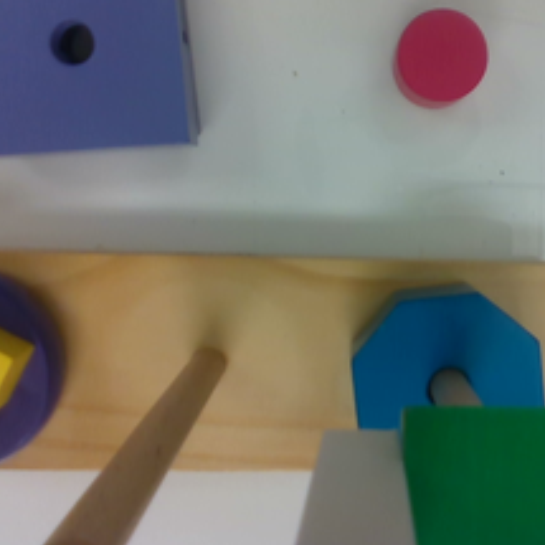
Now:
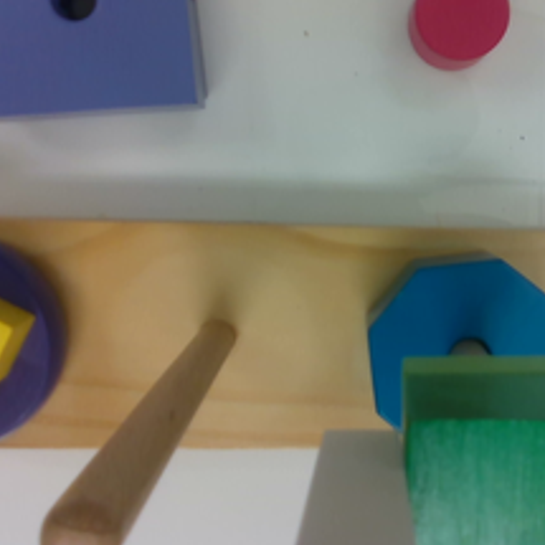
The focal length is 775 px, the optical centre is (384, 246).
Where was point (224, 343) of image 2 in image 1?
[214, 371]
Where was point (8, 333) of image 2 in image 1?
[9, 363]
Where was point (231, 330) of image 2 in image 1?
[222, 358]
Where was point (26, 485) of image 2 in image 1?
[27, 504]
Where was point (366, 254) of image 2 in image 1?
[351, 285]
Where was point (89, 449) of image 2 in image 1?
[88, 471]
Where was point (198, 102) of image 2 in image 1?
[191, 140]
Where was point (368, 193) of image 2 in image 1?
[355, 225]
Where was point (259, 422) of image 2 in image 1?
[249, 445]
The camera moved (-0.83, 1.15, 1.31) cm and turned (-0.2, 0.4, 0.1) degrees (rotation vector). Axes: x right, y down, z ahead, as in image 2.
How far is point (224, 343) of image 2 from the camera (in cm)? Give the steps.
In image 1: (214, 371)
Lens distortion: small
With the camera's turn undone = (214, 371) rotated by (0.2, -0.4, -0.1) degrees = (209, 369)
Disparity in y = 369 − 343 = 26 px
Pixels from centre = 369 − 246 = 123 px
Depth = (focal length × move down − pixels from centre × move ahead) ÷ disparity = (775 × 1.15 − 123 × 1.31) ÷ 26 = (891.25 − 161.13) ÷ 26 = 730.12 ÷ 26 = 28.1 cm
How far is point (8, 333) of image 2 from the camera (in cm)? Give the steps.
In image 1: (9, 363)
Lens distortion: small
With the camera's turn undone = (9, 363) rotated by (0.2, -0.4, -0.1) degrees = (3, 361)
Disparity in y = 361 − 333 = 28 px
Pixels from centre = 361 − 246 = 115 px
Depth = (focal length × move down − pixels from centre × move ahead) ÷ disparity = (775 × 1.15 − 115 × 1.31) ÷ 28 = (891.25 − 150.65) ÷ 28 = 740.6 ÷ 28 = 26.4 cm
